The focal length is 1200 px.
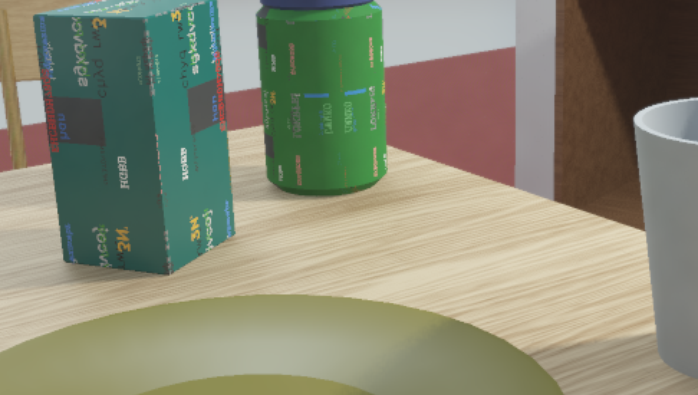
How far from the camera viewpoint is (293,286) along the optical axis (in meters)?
0.576

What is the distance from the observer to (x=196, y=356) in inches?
18.95

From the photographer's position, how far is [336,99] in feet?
2.284

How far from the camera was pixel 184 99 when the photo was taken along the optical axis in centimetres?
59.7

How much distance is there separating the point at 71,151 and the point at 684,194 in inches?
12.15

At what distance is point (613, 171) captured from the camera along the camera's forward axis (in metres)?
1.588

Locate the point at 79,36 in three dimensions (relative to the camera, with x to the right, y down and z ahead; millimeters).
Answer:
(-128, -77, 578)

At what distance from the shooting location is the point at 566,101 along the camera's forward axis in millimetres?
1456

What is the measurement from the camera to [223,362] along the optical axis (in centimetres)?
47.9

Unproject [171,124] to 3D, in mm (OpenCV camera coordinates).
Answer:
(-86, -36, 588)

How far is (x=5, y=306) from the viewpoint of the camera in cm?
56.7

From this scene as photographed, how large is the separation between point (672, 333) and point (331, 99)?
29.0cm

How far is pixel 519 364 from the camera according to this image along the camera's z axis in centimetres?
44.0

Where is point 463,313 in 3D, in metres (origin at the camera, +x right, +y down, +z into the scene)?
(0.051, 0.052, 0.534)
